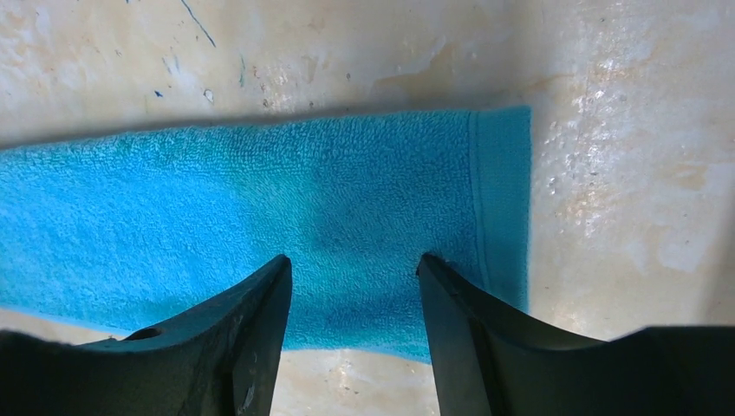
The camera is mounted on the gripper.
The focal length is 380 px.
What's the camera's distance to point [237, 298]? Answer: ~0.096 metres
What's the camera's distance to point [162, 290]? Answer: ~0.204 metres
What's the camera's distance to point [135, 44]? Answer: ~0.149 metres
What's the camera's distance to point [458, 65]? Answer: ~0.116 metres
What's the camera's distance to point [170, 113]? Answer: ~0.159 metres
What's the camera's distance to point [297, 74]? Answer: ~0.133 metres
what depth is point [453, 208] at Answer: ~0.133 metres
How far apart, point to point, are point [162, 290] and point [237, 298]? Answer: ~0.135 metres
